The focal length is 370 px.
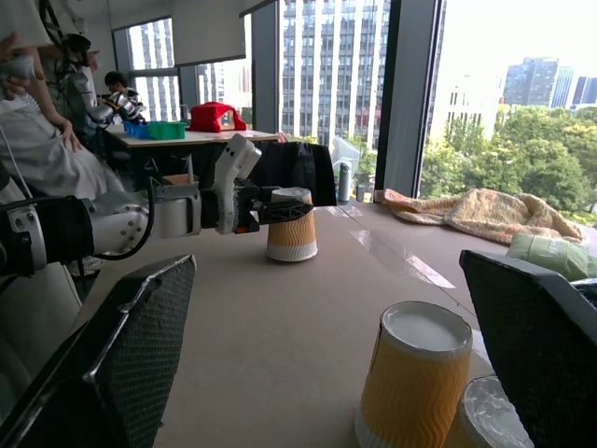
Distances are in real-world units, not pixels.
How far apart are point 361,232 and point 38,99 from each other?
1.12m

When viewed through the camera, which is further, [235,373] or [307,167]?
[307,167]

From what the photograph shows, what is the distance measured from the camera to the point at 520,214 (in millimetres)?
664

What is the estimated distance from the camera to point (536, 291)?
7.1cm

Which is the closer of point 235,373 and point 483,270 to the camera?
point 483,270

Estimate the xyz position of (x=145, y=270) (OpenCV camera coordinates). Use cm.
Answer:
(-3.4, 1.0, 8.4)

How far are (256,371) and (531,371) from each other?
10.39 inches

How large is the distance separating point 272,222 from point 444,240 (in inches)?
11.69

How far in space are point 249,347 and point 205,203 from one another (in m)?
0.18

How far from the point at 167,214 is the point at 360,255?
0.27 meters

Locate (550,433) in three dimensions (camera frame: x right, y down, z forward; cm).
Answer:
(4.8, 3.9, 6.8)

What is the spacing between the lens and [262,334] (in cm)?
35.3

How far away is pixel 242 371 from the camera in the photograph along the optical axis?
1.006 ft

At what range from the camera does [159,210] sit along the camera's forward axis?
40.0cm

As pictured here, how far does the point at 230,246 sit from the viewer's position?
54.0cm

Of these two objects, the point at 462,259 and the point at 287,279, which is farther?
the point at 287,279

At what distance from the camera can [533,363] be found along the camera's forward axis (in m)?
0.07

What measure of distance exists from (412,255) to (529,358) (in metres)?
0.48

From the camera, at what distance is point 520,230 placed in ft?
1.95

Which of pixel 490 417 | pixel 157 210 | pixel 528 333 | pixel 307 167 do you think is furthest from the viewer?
pixel 307 167

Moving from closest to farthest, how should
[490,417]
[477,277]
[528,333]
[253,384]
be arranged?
[528,333] < [477,277] < [490,417] < [253,384]

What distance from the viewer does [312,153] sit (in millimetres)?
1079

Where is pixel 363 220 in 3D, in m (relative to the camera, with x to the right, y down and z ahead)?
(0.128, -0.009, 0.690)
